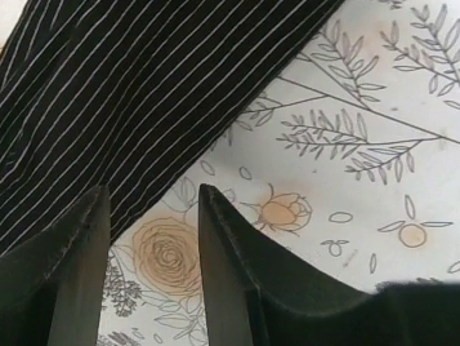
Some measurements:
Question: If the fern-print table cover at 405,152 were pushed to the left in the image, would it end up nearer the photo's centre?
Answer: Yes.

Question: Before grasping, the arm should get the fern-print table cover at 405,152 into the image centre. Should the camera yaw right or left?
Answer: Right.

